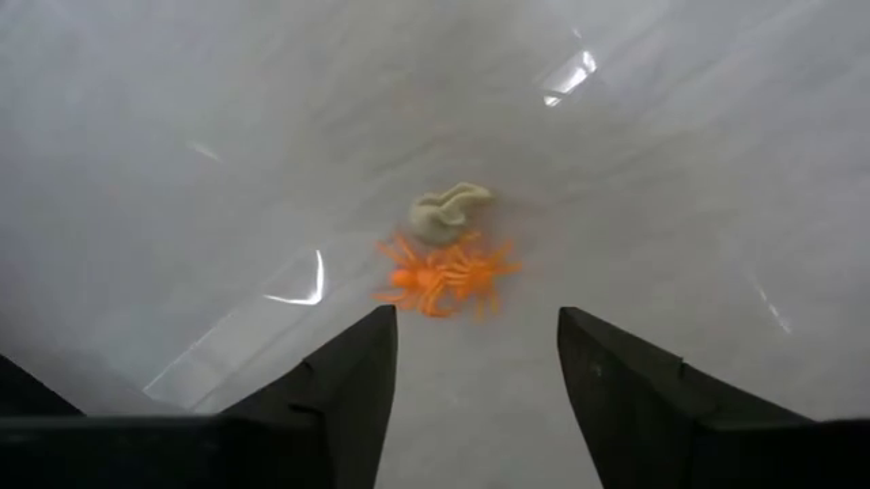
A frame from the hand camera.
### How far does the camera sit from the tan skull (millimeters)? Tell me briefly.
139 mm.

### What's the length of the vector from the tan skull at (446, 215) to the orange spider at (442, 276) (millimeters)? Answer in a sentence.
It comes to 21 mm.

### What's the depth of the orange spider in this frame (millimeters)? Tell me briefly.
Looks like 147 mm.

